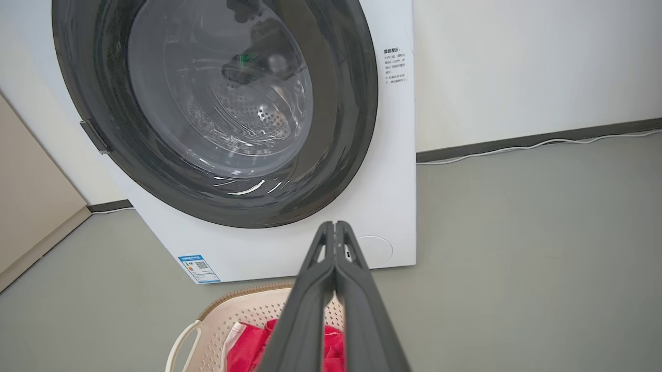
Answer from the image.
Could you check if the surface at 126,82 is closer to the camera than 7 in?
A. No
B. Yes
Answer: A.
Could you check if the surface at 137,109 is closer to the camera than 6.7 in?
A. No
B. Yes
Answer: A.
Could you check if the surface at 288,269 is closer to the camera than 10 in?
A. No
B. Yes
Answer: A.
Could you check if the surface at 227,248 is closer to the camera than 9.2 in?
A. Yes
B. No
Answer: B.
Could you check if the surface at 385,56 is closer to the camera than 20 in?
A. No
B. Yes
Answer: B.
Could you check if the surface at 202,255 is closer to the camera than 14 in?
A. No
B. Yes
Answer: A.
